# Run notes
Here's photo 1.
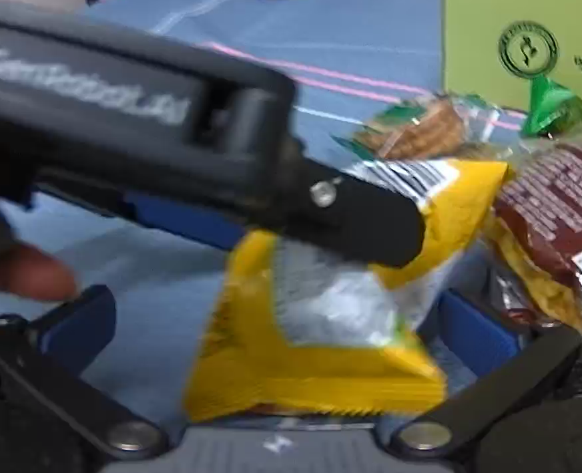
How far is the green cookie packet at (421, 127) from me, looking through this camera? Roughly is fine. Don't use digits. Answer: Eight inches.
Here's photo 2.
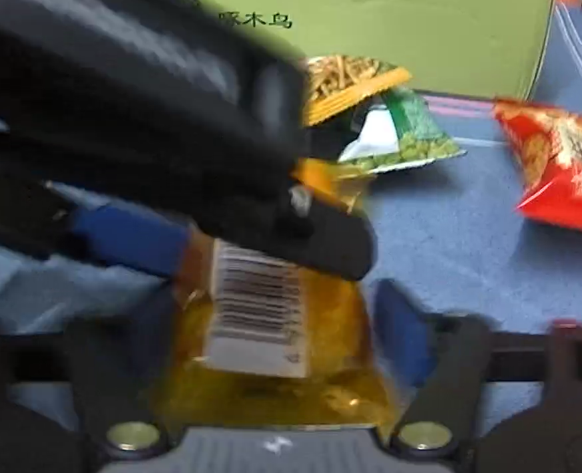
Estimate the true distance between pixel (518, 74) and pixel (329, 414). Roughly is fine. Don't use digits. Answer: Nine inches.
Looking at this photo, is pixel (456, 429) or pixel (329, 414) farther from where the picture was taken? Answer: Pixel (329, 414).
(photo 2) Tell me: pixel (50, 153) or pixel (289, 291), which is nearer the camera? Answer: Pixel (50, 153).
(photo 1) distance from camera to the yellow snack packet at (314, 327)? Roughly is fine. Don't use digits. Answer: Five inches.
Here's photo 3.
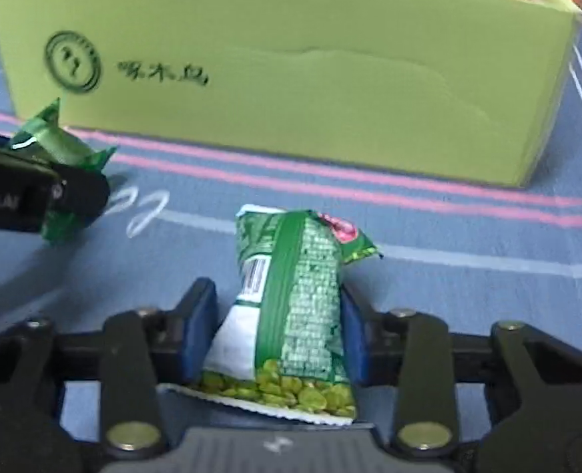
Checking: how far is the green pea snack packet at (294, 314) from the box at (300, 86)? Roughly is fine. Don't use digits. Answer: Five inches.
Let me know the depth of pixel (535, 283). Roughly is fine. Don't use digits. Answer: Seven inches.
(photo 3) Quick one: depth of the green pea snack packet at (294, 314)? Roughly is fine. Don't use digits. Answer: Five inches.
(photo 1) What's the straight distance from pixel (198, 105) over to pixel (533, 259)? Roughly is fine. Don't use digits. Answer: Four inches.
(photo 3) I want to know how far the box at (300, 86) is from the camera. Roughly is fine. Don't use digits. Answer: Eight inches.
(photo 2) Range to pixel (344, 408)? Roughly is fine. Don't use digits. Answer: Five inches.
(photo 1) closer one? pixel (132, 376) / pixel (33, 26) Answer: Pixel (33, 26).
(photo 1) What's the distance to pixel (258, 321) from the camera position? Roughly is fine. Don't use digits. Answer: Five inches.
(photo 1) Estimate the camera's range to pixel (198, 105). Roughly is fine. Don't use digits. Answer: Three inches.
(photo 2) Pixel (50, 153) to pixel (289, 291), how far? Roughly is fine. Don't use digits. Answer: Three inches.
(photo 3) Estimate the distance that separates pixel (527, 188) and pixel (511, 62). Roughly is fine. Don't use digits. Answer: Three inches.
